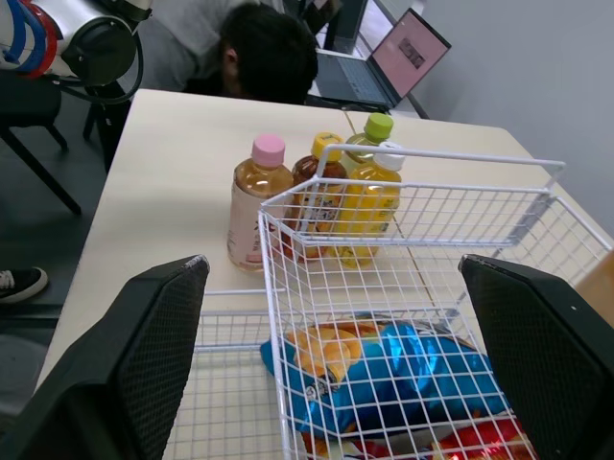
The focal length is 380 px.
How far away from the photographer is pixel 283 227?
0.26 m

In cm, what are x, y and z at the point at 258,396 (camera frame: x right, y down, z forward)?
(-4.4, 14.9, 34.3)

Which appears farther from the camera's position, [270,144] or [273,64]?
[273,64]

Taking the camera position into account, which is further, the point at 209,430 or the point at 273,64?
the point at 273,64

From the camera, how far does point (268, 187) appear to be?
1.180 ft

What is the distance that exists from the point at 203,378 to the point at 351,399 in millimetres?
158

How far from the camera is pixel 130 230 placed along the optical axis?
44.5 cm

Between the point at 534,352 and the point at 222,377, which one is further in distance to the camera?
the point at 222,377

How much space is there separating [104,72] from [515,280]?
1.269 ft

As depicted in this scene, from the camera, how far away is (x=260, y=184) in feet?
1.18

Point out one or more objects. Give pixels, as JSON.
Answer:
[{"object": "laptop", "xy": [397, 57]}]

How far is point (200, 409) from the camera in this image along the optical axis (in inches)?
12.84

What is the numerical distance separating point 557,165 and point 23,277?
4.361ft

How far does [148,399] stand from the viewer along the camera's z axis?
0.07 meters

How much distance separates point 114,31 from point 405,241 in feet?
1.02

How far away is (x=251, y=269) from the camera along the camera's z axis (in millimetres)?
434

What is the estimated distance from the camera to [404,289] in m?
0.46

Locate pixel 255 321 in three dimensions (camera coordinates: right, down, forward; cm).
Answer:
(-5.3, 9.2, 39.3)
